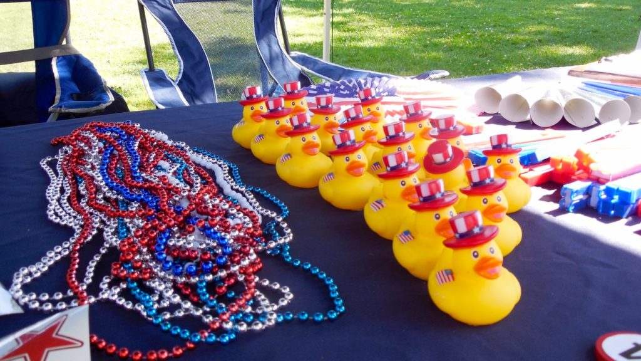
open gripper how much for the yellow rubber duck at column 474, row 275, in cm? roughly 4.7 cm
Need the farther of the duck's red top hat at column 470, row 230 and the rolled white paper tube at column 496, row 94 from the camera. I think the rolled white paper tube.
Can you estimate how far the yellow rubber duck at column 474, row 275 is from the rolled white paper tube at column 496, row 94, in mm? Somewhere around 377 mm.
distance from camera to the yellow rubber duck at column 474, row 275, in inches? I'd estimate 16.8 in.
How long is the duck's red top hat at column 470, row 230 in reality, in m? It measures roughly 0.031 m.
